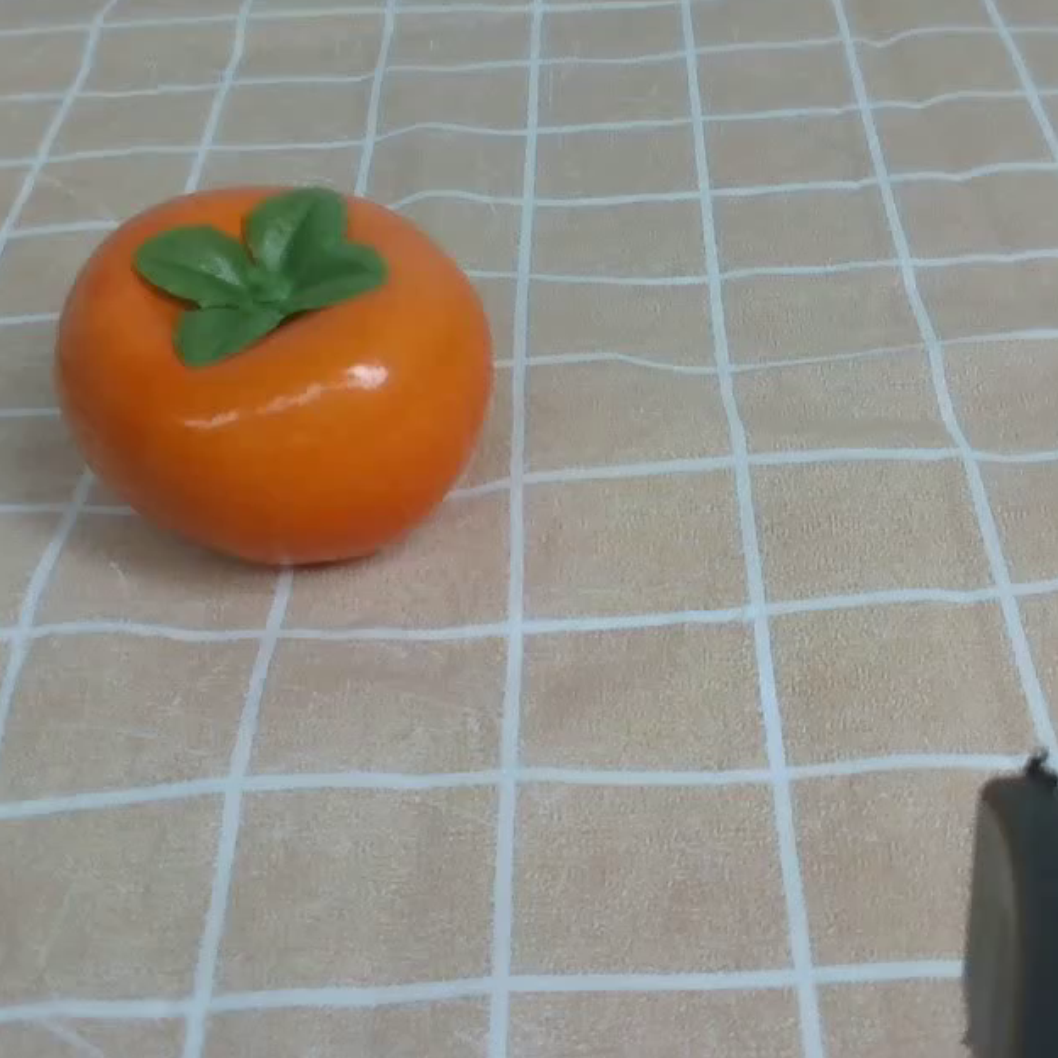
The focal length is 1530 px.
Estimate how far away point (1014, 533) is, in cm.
30.8
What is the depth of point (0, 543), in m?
0.327
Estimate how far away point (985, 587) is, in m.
0.299
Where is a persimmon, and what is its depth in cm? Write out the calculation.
Position in the image: (273, 370)
Edges: (60, 376), (492, 376)
Size in the image = 492 − 60 = 432 px
True size ≈ 8.3 cm
Depth = focal length × true size / size in the image = 1530 × 8.3 / 432 = 29.4 cm
